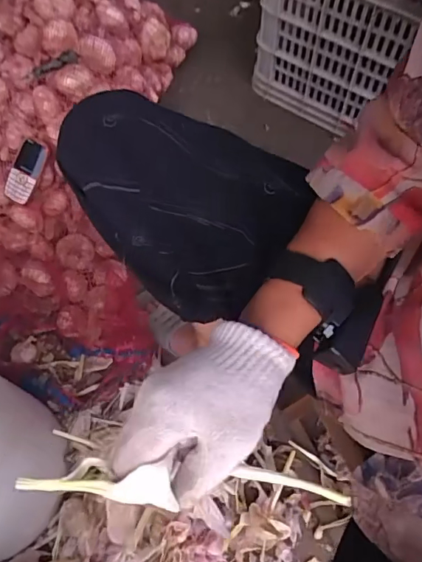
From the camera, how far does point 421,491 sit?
0.332 meters

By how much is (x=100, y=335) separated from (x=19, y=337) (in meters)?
0.160

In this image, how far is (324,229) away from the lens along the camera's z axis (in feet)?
1.158

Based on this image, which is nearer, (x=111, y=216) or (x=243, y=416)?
(x=243, y=416)

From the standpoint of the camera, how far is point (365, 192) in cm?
34.5

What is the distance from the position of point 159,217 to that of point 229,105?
0.618 m

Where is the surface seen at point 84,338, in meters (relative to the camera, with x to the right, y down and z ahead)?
(-0.201, 0.093, 0.754)

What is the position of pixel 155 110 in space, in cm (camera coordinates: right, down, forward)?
(-5.3, -16.0, 46.3)

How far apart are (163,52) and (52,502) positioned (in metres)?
0.792

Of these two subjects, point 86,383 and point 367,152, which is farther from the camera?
point 86,383

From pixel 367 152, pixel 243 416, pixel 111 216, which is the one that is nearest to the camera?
pixel 243 416

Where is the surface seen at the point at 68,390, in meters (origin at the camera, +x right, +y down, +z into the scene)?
(-0.230, 0.178, 0.763)

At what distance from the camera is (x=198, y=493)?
0.299 m

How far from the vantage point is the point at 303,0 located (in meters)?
0.806

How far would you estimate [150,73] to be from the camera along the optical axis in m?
0.876

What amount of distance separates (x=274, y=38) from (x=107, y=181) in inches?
23.35

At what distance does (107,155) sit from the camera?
452 mm

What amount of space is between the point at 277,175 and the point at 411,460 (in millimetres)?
264

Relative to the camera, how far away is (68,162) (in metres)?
0.481

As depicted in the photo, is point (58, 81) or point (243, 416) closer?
point (243, 416)

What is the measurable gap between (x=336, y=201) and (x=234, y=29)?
893mm

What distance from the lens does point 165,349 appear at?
789mm

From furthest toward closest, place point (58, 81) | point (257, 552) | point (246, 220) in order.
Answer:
point (58, 81) > point (257, 552) > point (246, 220)
